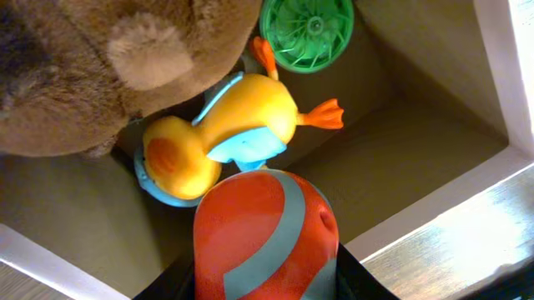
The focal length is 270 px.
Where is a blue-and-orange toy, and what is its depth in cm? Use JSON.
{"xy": [239, 132], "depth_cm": 14.5}
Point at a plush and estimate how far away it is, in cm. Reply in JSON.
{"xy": [106, 59], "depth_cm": 8.3}
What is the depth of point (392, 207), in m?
0.13
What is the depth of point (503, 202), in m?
0.27
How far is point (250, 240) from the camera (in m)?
0.07
